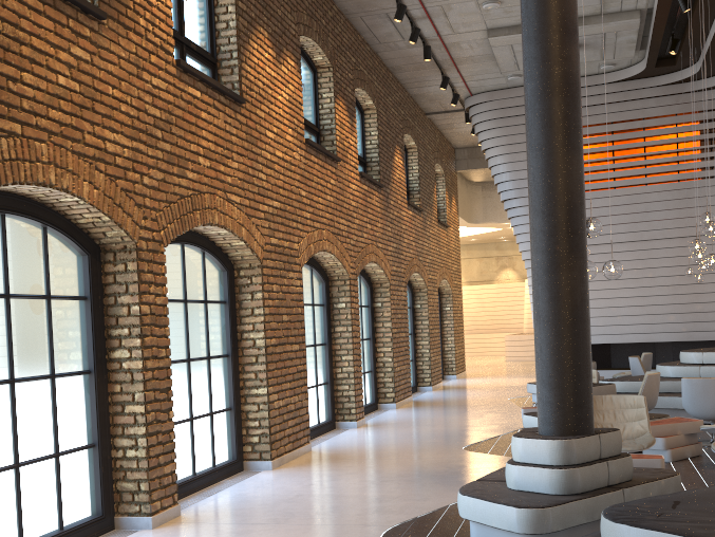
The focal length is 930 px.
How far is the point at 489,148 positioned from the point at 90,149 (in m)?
14.1

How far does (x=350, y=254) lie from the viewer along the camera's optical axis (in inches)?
541

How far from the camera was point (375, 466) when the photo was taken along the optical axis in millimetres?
9774

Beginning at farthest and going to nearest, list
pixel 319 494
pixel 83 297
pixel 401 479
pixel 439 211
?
pixel 439 211 → pixel 401 479 → pixel 319 494 → pixel 83 297

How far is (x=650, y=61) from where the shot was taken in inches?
677

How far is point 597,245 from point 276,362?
10348mm

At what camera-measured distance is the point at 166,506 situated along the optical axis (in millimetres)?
7388

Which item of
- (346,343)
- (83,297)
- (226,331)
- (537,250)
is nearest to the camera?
(537,250)

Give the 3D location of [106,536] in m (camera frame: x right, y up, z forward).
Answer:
(-1.93, -2.05, 6.93)

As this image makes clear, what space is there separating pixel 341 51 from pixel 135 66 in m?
6.88

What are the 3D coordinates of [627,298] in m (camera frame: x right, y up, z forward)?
(5.31, -0.61, 18.51)

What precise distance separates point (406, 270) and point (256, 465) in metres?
8.56

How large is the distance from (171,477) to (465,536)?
251 centimetres

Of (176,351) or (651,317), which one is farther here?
(651,317)

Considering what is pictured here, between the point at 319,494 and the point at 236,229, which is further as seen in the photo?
the point at 236,229

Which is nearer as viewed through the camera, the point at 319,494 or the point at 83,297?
the point at 83,297

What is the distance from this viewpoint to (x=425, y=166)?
2075 centimetres

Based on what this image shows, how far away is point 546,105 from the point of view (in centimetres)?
635

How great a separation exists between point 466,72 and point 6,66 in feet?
43.1

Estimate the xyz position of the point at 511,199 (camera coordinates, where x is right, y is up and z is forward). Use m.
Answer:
(3.21, 1.42, 19.72)

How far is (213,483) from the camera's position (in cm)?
910

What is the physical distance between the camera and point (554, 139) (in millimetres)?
6331

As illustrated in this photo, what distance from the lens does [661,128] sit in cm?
1970
